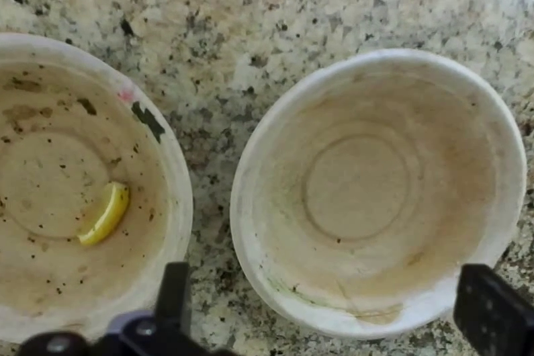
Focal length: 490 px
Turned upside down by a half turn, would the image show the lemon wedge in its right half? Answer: Yes
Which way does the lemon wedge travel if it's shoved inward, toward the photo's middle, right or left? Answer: Right
